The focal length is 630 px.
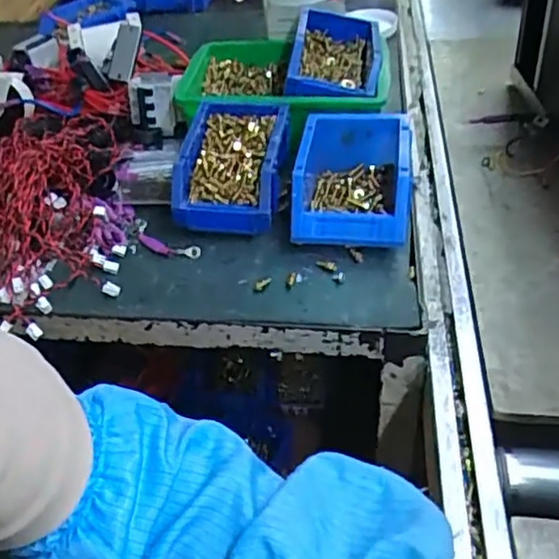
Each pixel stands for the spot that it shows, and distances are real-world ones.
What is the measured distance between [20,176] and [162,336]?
0.23 metres

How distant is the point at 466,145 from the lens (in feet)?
2.57

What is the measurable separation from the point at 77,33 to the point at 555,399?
76.7 centimetres

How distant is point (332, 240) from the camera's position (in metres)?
0.61

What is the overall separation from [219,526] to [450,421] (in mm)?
254

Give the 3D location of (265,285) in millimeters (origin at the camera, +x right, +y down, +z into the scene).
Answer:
(-13, 5, 587)

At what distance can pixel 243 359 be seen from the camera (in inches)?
39.14

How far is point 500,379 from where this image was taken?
0.53 metres

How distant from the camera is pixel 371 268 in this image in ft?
2.00

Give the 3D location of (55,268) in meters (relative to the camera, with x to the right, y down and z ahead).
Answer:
(-0.222, -0.011, 0.611)

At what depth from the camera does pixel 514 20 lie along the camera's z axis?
1104mm

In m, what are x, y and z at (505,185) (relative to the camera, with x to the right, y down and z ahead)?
(0.253, -0.106, 0.729)

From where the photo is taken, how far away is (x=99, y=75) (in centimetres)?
84.0

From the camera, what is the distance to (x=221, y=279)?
0.60 meters

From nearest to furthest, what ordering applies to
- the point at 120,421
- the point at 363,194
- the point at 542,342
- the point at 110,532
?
the point at 110,532 < the point at 120,421 < the point at 542,342 < the point at 363,194

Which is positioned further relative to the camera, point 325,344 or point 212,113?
point 212,113

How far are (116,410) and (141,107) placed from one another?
0.55m

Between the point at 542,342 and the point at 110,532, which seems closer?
the point at 110,532

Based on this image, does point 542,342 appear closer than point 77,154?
Yes

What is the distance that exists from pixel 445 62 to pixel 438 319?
601 mm

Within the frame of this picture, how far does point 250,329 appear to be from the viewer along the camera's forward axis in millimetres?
564

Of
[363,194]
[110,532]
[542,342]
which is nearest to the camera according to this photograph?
[110,532]

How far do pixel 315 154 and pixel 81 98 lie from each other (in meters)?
0.34
